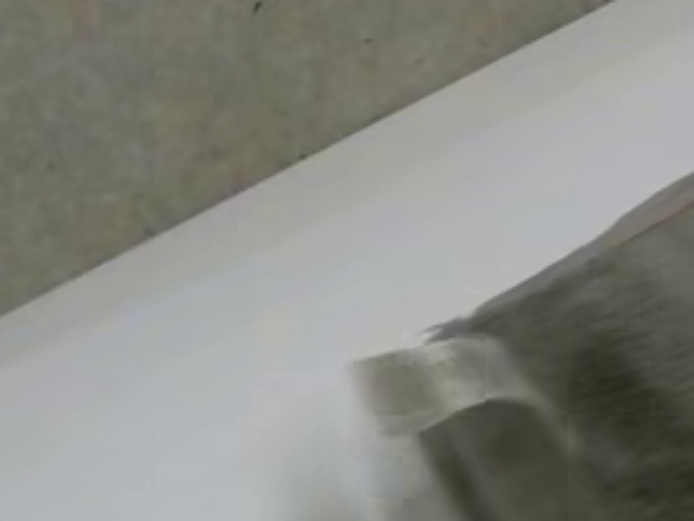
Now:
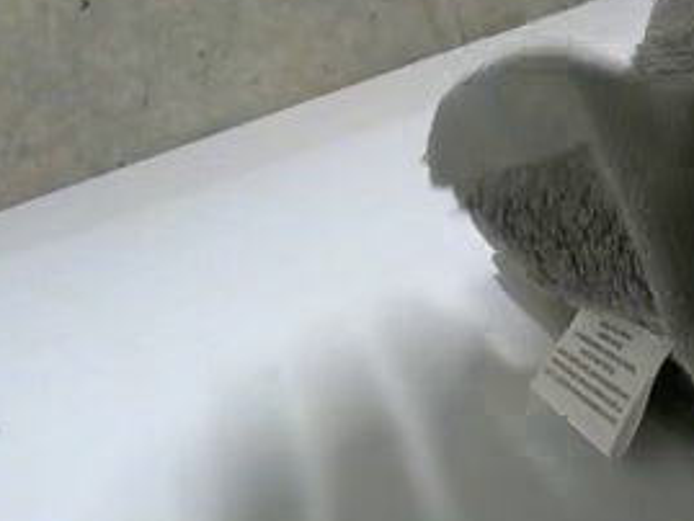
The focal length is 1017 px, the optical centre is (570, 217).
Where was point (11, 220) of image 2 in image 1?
[221, 219]
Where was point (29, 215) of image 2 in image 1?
[237, 212]
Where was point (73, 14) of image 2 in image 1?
[247, 16]
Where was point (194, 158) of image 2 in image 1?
[381, 141]
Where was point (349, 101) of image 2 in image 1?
[516, 70]
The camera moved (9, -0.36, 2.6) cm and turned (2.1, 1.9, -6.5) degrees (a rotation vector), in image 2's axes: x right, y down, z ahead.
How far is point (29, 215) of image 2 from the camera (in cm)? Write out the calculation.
Match in image 1: (237, 212)
Lens distortion: small
Corrected for the turn = (237, 212) rotated by (-2.1, -1.9, 6.5) degrees = (200, 209)
Shift in x = 200 - 29 = 171 px
Pixels from centre = 200 - 570 = -370 px
Depth = (focal length × move right - pixels from centre × move ahead) / shift = (1017 × 9 - (-370) × 2.6) / 171 = (9153 - (-962)) / 171 = 10115 / 171 = 59.2 cm
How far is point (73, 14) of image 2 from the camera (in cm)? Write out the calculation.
Match in image 1: (247, 16)
Lens distortion: small
Corrected for the turn = (247, 16) rotated by (-2.1, -1.9, 6.5) degrees = (235, 15)
Shift in x = 235 - 73 = 162 px
Pixels from centre = 235 - 570 = -335 px
Depth = (focal length × move right - pixels from centre × move ahead) / shift = (1017 × 9 - (-335) × 2.6) / 162 = (9153 - (-871)) / 162 = 10024 / 162 = 61.9 cm
